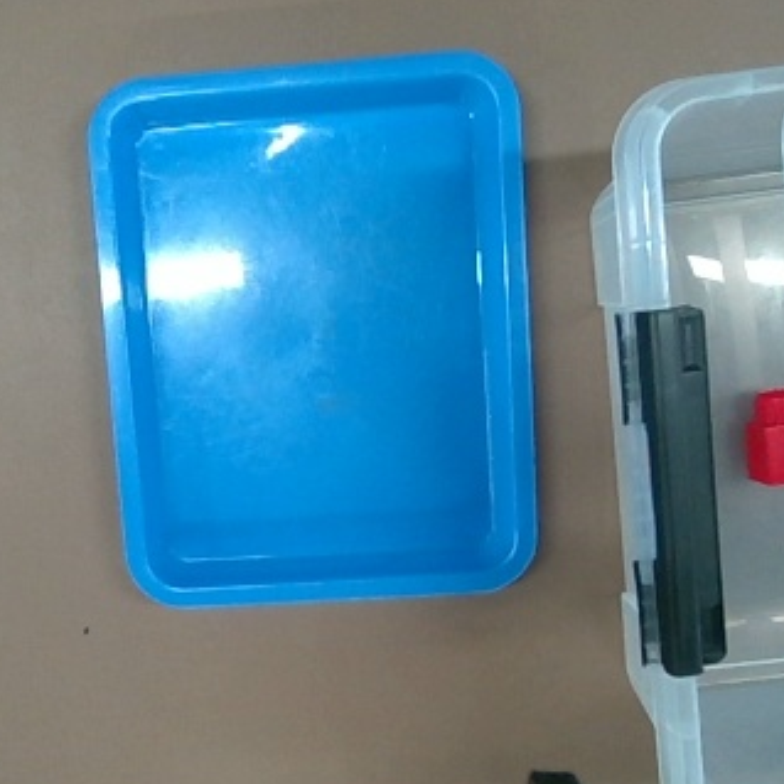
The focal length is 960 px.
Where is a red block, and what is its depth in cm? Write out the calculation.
Pixel: (777, 436)
Opposite edges: (781, 389), (781, 485)
Apparent size = 485 − 389 = 96 px
Actual size ≈ 5.9 cm
Depth = focal length × actual size / apparent size = 960 × 5.9 / 96 = 59.0 cm
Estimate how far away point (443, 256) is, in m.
0.608
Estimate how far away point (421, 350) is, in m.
0.617
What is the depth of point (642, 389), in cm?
45.4
